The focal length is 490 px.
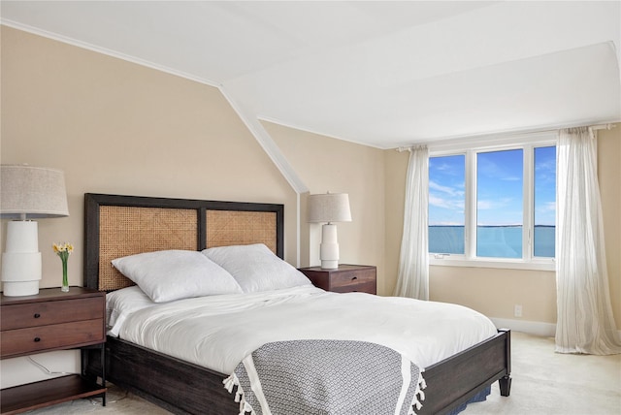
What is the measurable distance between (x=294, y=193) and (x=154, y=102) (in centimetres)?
179

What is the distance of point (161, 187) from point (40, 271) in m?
1.19

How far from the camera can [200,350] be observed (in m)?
2.42

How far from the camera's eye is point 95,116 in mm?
3424

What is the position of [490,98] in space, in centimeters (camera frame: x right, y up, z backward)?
(147, 89, -395)

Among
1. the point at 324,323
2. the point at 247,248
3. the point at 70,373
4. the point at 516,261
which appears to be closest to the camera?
the point at 324,323

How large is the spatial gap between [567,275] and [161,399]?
12.7ft

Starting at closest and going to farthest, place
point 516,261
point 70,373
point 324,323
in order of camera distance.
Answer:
point 324,323 → point 70,373 → point 516,261

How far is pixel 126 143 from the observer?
3.59 metres

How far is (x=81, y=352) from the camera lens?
323cm

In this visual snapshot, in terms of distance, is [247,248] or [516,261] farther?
[516,261]

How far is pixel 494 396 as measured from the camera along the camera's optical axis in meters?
3.17

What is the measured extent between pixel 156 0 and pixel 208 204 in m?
1.81

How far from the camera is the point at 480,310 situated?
17.8 feet

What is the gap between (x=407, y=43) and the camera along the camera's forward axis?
3.05 m

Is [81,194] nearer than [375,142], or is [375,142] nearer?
[81,194]

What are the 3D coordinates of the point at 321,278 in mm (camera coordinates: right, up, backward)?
(103, -657, -4473)

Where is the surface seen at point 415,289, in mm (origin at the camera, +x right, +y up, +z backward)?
(1253, -976, -5773)

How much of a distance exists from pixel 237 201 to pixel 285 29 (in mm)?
1853

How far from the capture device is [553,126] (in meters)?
4.88

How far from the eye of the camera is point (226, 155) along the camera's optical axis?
14.2ft

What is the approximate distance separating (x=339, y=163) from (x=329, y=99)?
1.52m

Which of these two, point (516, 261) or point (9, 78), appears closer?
point (9, 78)
